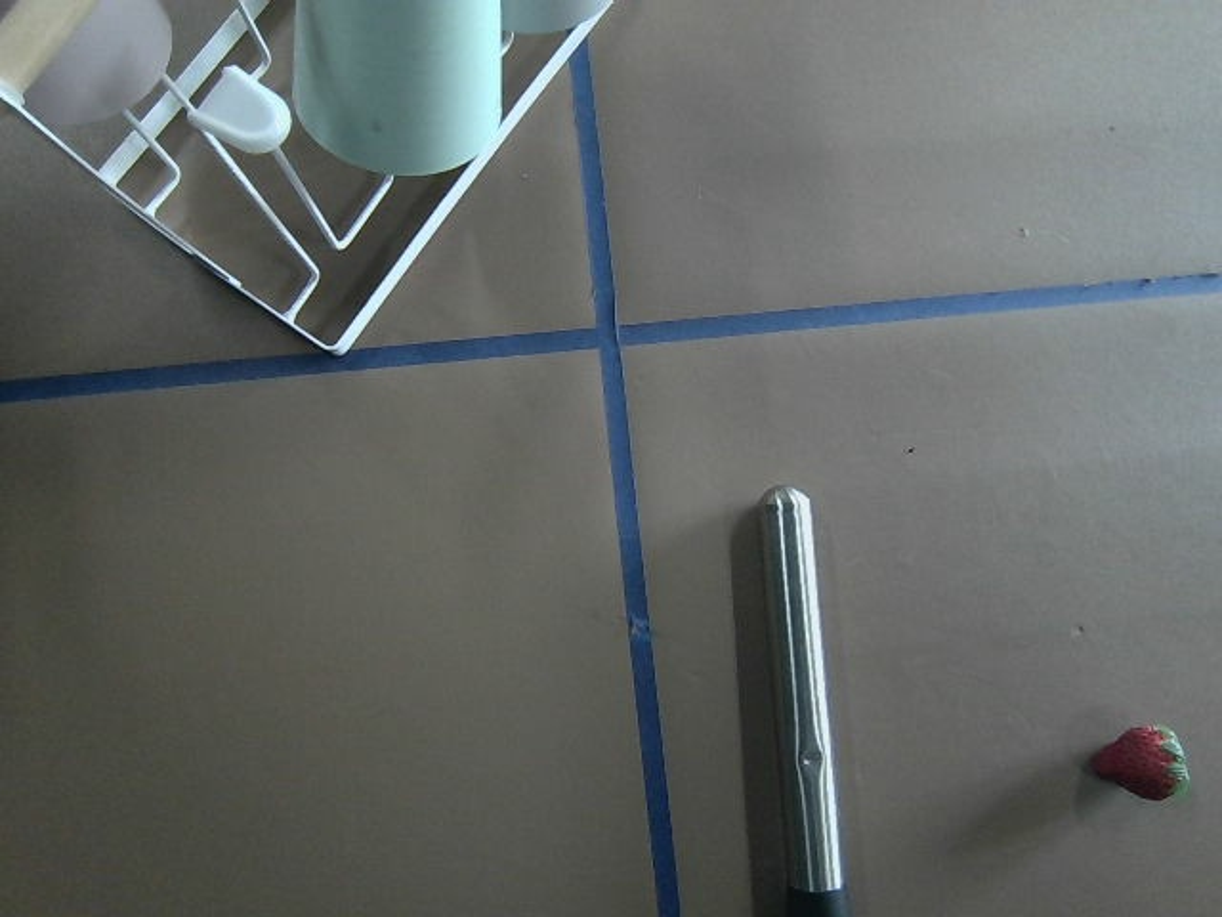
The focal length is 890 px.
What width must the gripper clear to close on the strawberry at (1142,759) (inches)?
Around 1.2 in, I'd say.
